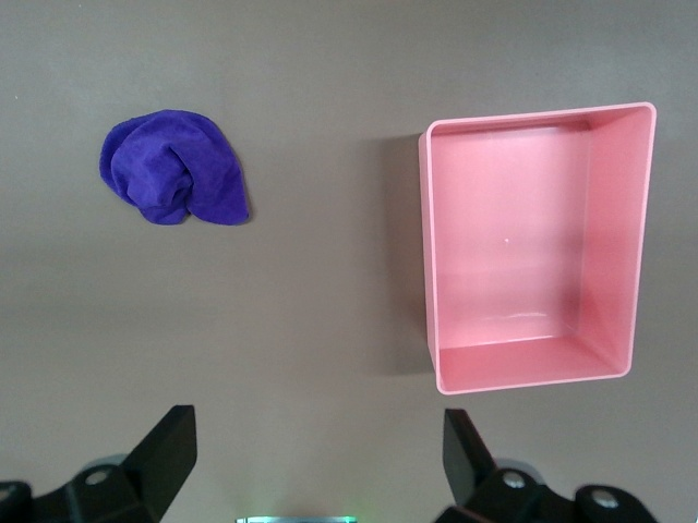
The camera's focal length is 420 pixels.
Seen from the camera, the spot at <109, 184> lies at a depth of 52.3 cm.
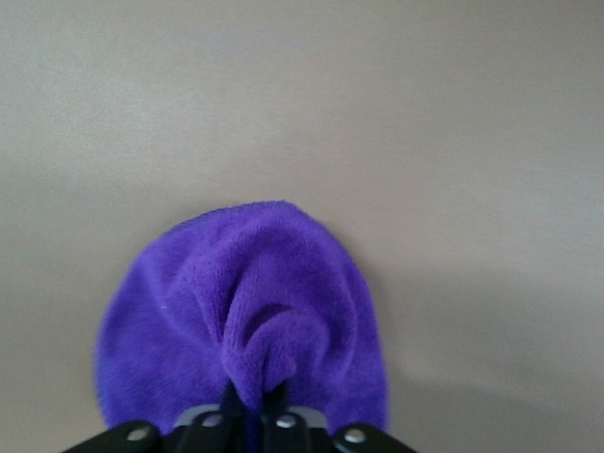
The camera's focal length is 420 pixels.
Seen from the camera, the spot at <132, 408> lies at a depth of 16.3 cm.
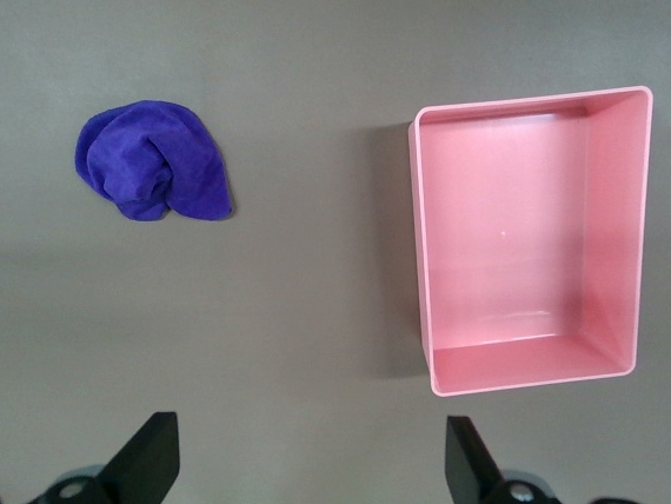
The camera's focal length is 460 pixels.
Seen from the camera, the spot at <278, 339> lies at a depth of 61.0 cm.
